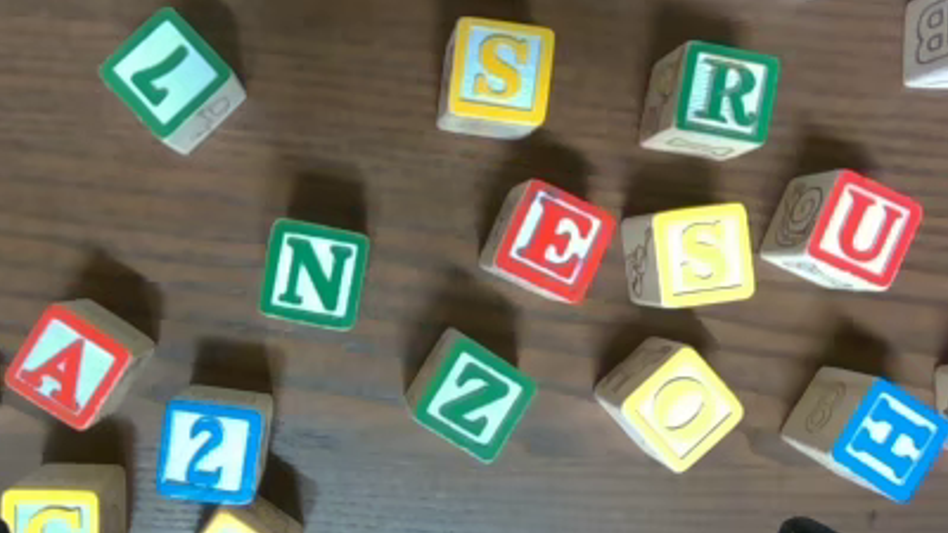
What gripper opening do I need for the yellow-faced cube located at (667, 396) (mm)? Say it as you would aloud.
Thirty-three millimetres
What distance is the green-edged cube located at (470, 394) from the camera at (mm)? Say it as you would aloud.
Two hundred thirty-seven millimetres
